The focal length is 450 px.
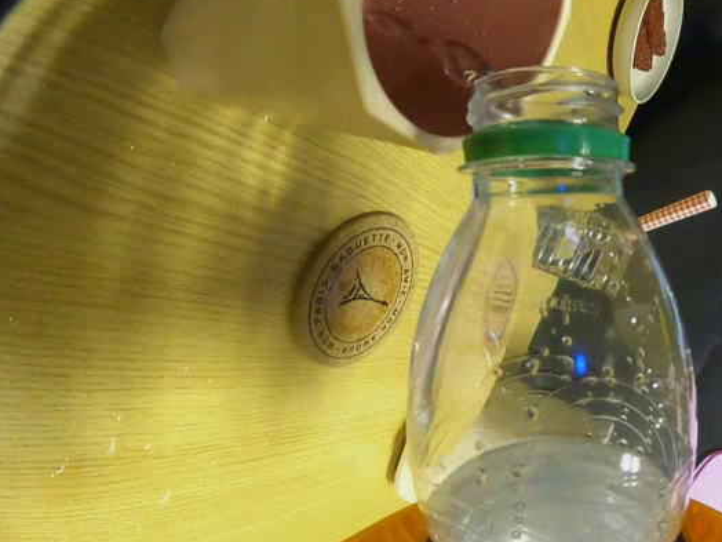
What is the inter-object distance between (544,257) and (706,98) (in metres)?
0.721

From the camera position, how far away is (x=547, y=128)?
0.238 feet

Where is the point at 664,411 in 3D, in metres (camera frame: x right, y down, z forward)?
(0.055, 0.031, 0.066)

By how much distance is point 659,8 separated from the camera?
0.380 metres

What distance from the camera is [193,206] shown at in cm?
17.5

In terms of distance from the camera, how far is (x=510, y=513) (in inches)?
2.86

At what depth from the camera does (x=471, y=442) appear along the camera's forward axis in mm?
78

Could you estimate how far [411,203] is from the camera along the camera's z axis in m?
0.280

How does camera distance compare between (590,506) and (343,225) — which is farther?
(343,225)

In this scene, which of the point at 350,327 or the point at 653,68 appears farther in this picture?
the point at 653,68

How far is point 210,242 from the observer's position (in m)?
0.187

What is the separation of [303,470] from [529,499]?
242 millimetres

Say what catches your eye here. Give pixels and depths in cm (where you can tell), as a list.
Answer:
- small white dish (648, 35)
- clear plastic bottle (550, 373)
- round cork coaster (354, 288): 25.8 cm
- cream cup (316, 14)
- wooden table (123, 345)
- checked stick (678, 210): 26.1 cm

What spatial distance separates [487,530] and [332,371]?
0.656 ft

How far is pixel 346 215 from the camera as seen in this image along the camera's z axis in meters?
0.240

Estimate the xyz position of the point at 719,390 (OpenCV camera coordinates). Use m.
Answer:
(0.464, 0.187, 0.440)

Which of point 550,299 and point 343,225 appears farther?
point 343,225

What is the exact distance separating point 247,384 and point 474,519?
0.169 meters
